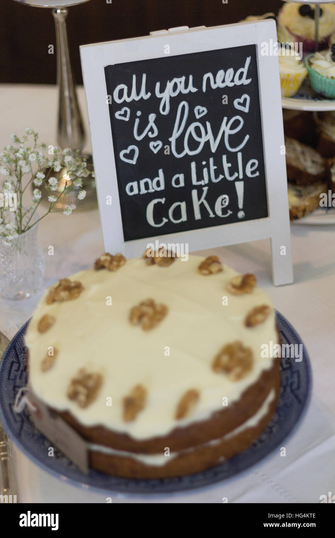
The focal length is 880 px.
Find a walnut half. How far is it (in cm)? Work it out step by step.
Pixel: (234, 361)
Edge pixels: (212, 367), (253, 355)
Span in pixels = √((253 − 212)² + (367 − 355)²) = 43 px
Actual span ≈ 3.5 cm
Distance = focal length × actual span ÷ span in pixels = 880 × 3.5 ÷ 43 = 71.6 cm
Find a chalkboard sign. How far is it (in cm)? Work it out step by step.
Pixel: (190, 140)
Edge pixels: (157, 33), (274, 282)
Span in pixels = √((274 − 157)² + (282 − 33)²) = 275 px
Actual span ≈ 29.0 cm
Distance = focal length × actual span ÷ span in pixels = 880 × 29.0 ÷ 275 = 92.8 cm
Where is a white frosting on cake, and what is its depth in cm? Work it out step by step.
Pixel: (147, 348)
Edge pixels: (29, 361), (275, 325)
Span in pixels = √((275 − 29)² + (361 − 325)²) = 249 px
Actual span ≈ 20.8 cm
Distance = focal length × actual span ÷ span in pixels = 880 × 20.8 ÷ 249 = 73.5 cm
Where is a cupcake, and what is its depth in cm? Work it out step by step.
Pixel: (290, 71)
Edge pixels: (289, 48), (291, 96)
Span in pixels = √((291 − 289)² + (96 − 48)²) = 48 px
Actual span ≈ 5.5 cm
Distance = focal length × actual span ÷ span in pixels = 880 × 5.5 ÷ 48 = 100.8 cm
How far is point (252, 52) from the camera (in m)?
0.92
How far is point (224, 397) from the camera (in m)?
0.71
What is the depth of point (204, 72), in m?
0.91
